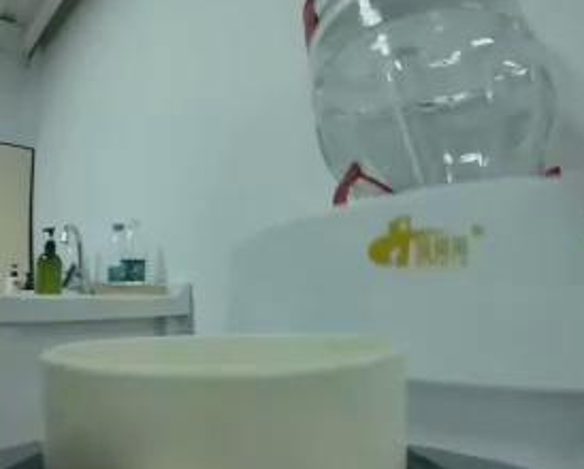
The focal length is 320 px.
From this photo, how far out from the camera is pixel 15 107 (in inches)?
65.45

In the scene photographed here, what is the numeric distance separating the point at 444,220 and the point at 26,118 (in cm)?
253.2

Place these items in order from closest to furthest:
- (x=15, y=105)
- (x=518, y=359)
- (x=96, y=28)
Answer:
(x=518, y=359)
(x=96, y=28)
(x=15, y=105)

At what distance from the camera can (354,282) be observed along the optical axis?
0.667ft

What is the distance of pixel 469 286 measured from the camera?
16.9cm

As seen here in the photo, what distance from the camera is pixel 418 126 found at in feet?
0.844

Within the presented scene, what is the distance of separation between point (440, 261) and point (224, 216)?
58.8 cm

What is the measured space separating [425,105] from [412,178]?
59 millimetres

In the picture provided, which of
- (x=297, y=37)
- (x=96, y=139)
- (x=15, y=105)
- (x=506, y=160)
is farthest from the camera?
(x=15, y=105)

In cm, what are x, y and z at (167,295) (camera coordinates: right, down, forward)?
(-28.9, 13.9, 70.3)

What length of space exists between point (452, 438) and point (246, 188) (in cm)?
60.0

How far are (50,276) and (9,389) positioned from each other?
26.5 cm

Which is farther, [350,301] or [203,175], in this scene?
[203,175]

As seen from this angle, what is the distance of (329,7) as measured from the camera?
11.81 inches

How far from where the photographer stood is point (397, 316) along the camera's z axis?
0.610ft

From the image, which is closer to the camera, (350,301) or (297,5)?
(350,301)

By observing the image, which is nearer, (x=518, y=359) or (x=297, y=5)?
(x=518, y=359)

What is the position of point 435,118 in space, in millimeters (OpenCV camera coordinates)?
(115, -92, 251)

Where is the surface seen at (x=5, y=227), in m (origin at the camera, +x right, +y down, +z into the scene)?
(-1.586, -0.097, 1.377)

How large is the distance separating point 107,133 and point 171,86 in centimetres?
37.1

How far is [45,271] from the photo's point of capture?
56.7cm

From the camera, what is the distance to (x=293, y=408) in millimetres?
48

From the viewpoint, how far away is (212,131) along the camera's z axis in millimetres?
776
